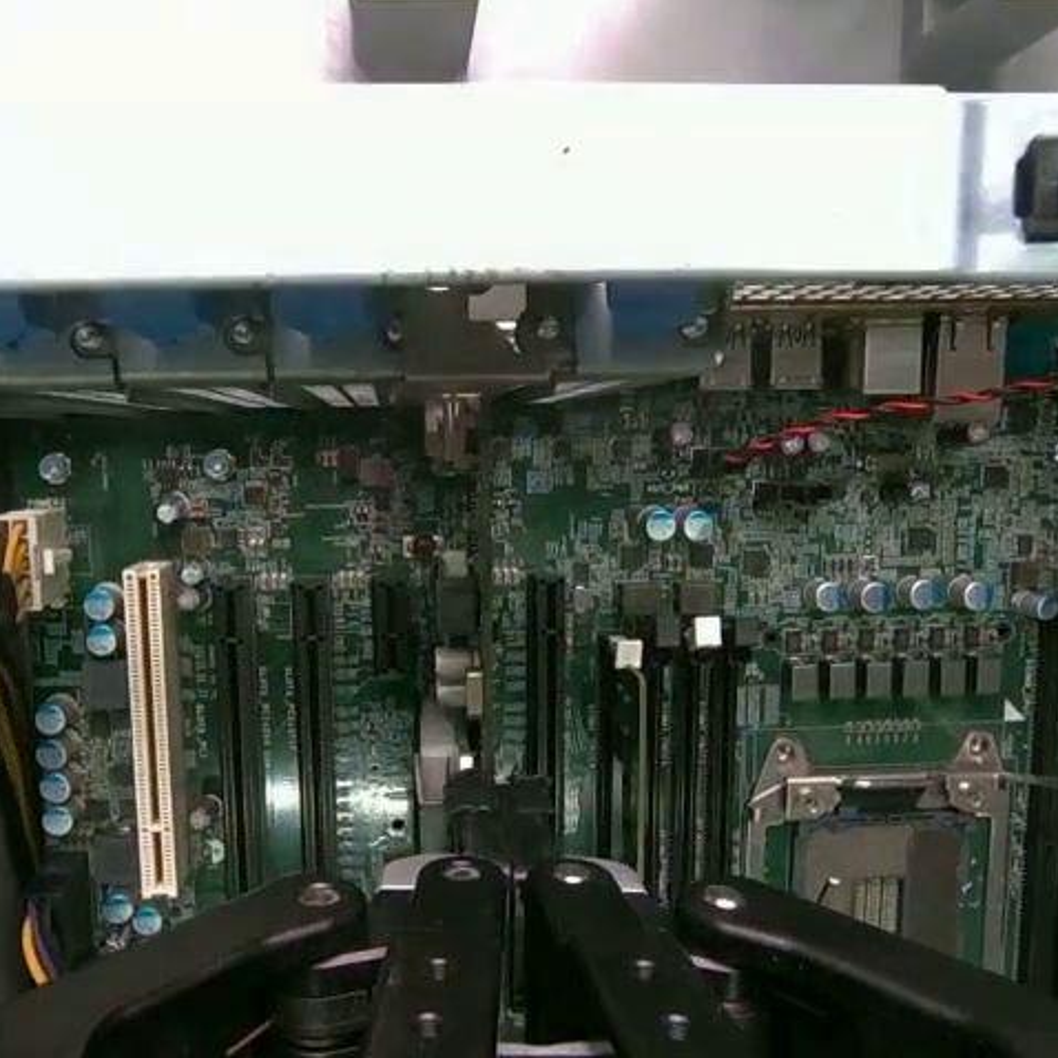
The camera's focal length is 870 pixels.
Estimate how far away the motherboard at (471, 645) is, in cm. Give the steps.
Physical size ~ 27.5 cm
Edges: (32, 645), (1039, 645)
Apparent size = 1039 - 32 = 1007 px
Distance from the camera = focal length * physical size / apparent size = 870 * 27.5 / 1007 = 23.8 cm
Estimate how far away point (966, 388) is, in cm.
20.3
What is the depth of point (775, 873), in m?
0.243
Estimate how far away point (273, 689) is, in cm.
23.1
